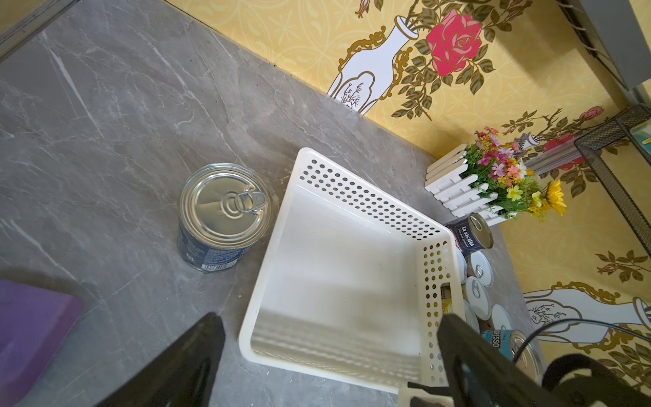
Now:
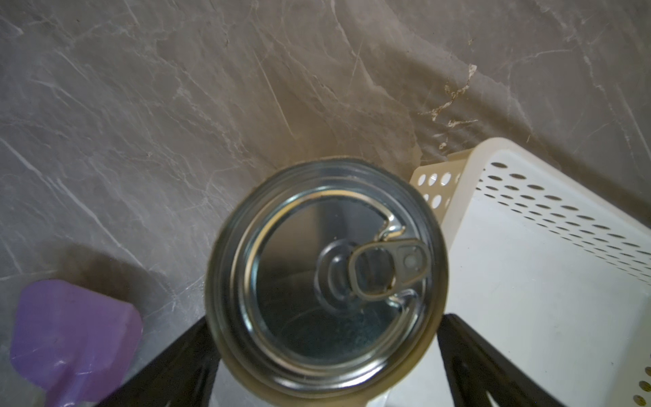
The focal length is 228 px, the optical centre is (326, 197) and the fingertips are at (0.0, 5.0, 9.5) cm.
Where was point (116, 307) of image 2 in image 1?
[56, 298]
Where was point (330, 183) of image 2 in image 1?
[224, 171]
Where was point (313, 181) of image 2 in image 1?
[218, 170]
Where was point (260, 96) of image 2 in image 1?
[180, 172]
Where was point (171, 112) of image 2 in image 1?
[119, 179]
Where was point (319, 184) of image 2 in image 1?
[221, 172]
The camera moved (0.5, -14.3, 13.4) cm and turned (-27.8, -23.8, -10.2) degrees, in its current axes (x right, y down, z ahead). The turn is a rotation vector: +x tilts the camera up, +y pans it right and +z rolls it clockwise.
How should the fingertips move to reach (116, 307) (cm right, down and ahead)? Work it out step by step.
Same point in image 1: (56, 298)
Lens distortion: small
Without the rotation = (56, 298) rotated by (27.8, 23.8, 10.2) degrees = (219, 143)
Parallax in y = 143 − 307 = -164 px
Pixels from centre = 143 − 197 = -54 px
Depth = (focal length × move down − pixels from centre × move ahead) / parallax = (228 × (-14.3) − (-54) × 13.4) / (-164) = (-3260.4 − (-723.6)) / (-164) = -2536.8 / (-164) = 15.5 cm
Right of the camera ≈ -14.4 cm
Down from the camera ≈ 7.0 cm
From the fingertips = (right, down, depth) − fingertips = (-14.4, 7.0, 15.5) − (0.0, 5.0, 9.5) = (-14.4, 2.0, 6.0) cm
Between the fingers? no
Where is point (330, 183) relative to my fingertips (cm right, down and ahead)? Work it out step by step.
Same point in image 1: (224, 171)
Lens distortion: small
Without the rotation = (224, 171) rotated by (27.8, 23.8, 10.2) degrees = (334, 37)
Parallax in y = 37 − 183 = -146 px
Pixels from centre = 37 − 197 = -160 px
Depth = (focal length × move down − pixels from centre × move ahead) / parallax = (228 × (-14.3) − (-160) × 13.4) / (-146) = (-3260.4 − (-2144)) / (-146) = -1116.4 / (-146) = 7.6 cm
Right of the camera = (x − centre x) × depth / focal length = (330 − 326) × 7.6 / 228 = 0.1 cm
Down from the camera = (y − centre y) × depth / focal length = (183 − 197) × 7.6 / 228 = -0.5 cm
From the fingertips = (right, down, depth) − fingertips = (0.1, -0.5, 7.6) − (0.0, 5.0, 9.5) = (0.1, -5.5, -1.9) cm
Between the fingers? no
